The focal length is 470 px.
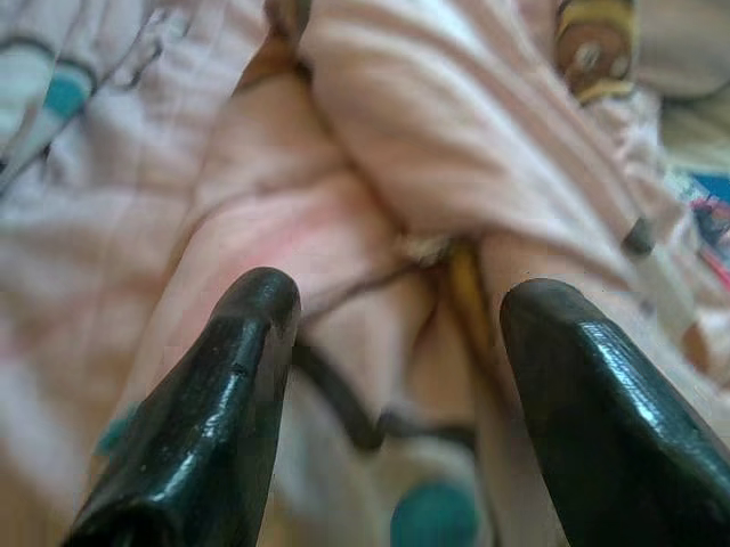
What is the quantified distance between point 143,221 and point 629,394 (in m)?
0.176

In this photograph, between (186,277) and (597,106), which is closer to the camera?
(186,277)

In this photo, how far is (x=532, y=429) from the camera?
89 mm

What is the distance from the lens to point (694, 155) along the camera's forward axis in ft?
1.025

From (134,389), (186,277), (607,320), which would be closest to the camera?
(607,320)

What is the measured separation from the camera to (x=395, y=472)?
0.391 feet

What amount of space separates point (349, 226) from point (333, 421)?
0.206 feet

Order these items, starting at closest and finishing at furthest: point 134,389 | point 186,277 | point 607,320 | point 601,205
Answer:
point 607,320, point 134,389, point 186,277, point 601,205

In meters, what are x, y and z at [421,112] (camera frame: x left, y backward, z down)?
(-0.019, -0.156, -0.055)

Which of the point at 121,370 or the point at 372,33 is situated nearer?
the point at 121,370

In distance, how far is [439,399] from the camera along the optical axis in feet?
0.429

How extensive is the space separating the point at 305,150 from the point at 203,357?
12.6cm

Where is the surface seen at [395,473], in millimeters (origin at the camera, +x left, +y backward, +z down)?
(-8, -119, 52)

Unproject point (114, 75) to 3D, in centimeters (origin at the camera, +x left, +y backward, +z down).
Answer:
(13.8, -25.1, -10.9)

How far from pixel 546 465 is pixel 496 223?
72mm

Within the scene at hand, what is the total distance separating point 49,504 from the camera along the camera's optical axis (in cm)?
12.7

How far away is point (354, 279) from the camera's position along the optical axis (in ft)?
0.461

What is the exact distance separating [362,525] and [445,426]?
0.033 meters

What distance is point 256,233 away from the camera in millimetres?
146

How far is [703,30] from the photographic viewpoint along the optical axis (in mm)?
319

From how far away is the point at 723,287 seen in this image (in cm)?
19.8

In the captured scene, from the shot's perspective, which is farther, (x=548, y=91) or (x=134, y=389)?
(x=548, y=91)

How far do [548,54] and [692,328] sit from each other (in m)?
0.160
